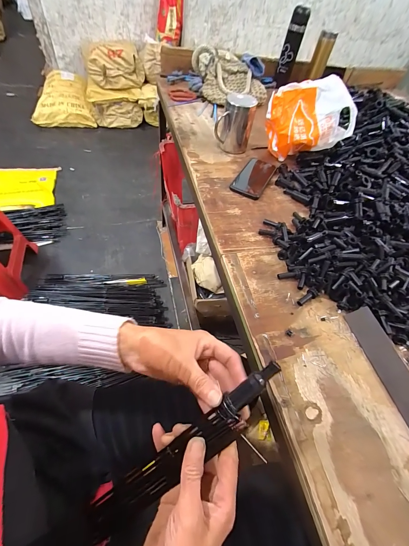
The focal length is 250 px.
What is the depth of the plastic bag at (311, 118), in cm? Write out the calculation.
Edges: (265, 128), (354, 104)
Physical size ~ 23.3 cm
Size in the image = sqrt((354 - 265)**2 + (128 - 104)**2) = 92 px
Distance = focal length * physical size / size in the image = 250 * 23.3 / 92 = 63.3 cm
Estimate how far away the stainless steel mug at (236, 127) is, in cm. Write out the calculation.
Edges: (241, 94), (226, 153)
Physical size ~ 16.0 cm
Size in the image = sqrt((241 - 226)**2 + (153 - 94)**2) = 61 px
Distance = focal length * physical size / size in the image = 250 * 16.0 / 61 = 65.6 cm
